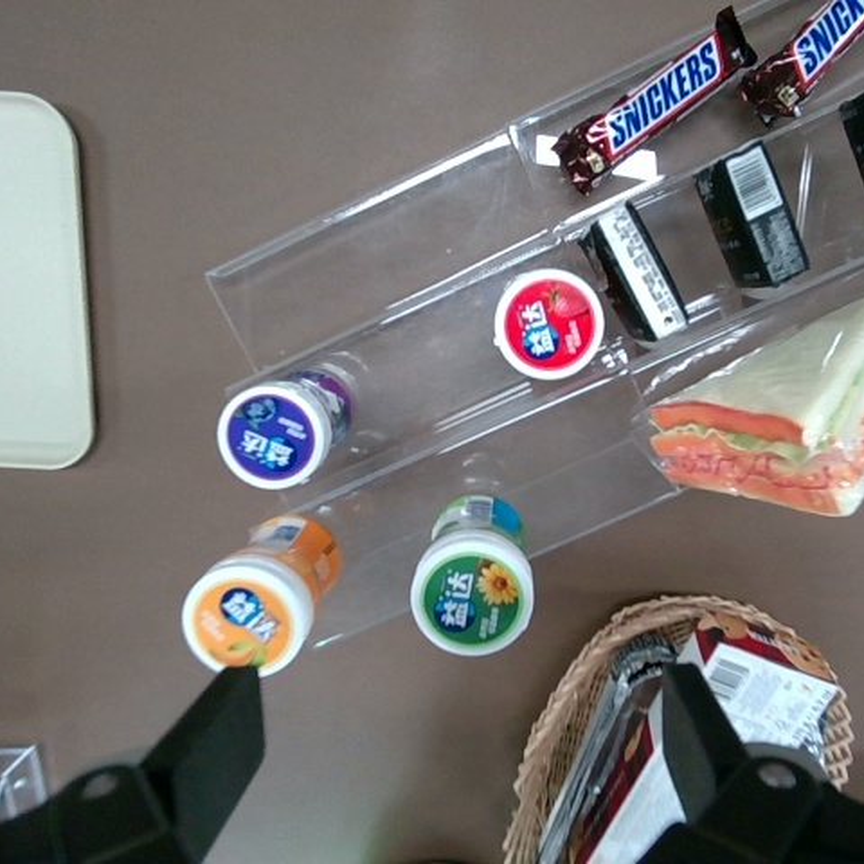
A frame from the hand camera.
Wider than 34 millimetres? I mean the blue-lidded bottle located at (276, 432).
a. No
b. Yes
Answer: b
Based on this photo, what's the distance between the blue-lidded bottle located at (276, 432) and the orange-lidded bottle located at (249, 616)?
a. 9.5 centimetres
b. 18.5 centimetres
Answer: a
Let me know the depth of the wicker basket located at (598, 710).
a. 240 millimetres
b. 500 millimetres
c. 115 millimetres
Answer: b
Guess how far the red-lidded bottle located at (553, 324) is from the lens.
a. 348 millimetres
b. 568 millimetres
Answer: a
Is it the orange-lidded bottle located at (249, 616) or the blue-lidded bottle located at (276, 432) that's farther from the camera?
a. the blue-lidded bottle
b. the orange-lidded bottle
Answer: a
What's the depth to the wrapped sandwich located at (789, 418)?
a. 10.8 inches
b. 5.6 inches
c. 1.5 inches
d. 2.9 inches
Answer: a
